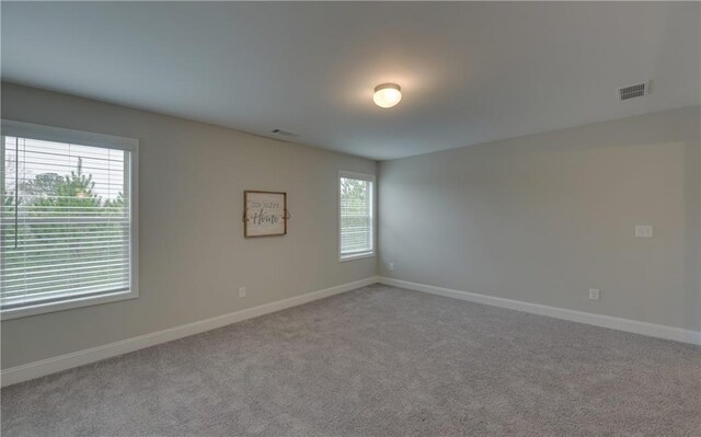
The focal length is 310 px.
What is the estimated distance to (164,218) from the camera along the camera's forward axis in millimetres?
3291

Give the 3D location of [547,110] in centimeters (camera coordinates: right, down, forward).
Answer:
(204, -112, 320)

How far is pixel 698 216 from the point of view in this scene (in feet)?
10.2

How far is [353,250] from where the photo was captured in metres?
5.56

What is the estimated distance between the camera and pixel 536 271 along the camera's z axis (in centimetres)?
413

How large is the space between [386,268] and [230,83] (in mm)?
4201

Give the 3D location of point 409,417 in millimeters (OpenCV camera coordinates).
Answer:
(386, 1312, 2031)

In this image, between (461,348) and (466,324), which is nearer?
(461,348)

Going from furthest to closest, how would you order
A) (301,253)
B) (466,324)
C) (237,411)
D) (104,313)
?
1. (301,253)
2. (466,324)
3. (104,313)
4. (237,411)

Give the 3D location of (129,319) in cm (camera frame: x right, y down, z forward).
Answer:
(-218, 100, 305)

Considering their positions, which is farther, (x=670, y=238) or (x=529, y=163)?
(x=529, y=163)

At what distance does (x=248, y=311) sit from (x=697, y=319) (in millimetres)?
4890

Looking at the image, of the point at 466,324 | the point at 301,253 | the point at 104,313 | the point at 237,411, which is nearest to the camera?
the point at 237,411

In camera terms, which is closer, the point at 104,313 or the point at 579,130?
the point at 104,313

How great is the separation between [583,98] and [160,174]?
4246 mm

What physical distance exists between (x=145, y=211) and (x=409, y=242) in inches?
155

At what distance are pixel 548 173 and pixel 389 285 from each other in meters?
3.10

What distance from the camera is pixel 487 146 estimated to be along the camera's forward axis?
455 cm

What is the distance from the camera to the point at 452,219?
4.92m

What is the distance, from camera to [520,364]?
2.74 meters

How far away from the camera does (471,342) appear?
321 cm

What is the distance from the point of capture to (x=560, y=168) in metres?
3.92

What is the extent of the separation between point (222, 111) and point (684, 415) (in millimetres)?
4427
